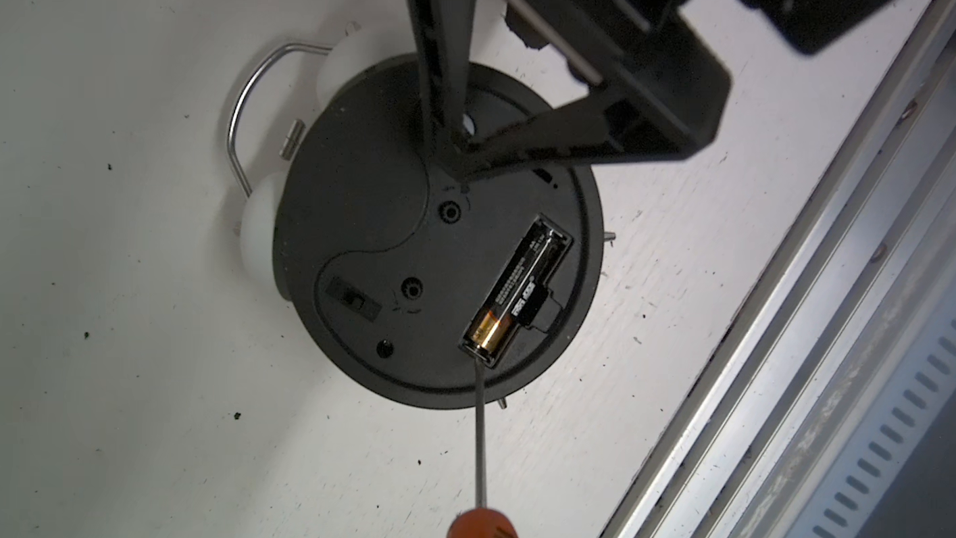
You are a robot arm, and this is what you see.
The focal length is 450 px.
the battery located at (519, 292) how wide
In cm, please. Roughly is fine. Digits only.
2

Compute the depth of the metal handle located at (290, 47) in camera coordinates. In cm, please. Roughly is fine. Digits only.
20

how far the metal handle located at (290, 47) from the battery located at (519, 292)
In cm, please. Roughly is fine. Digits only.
14

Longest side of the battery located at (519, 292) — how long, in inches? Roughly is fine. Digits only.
2

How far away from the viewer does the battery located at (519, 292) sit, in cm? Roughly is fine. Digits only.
17

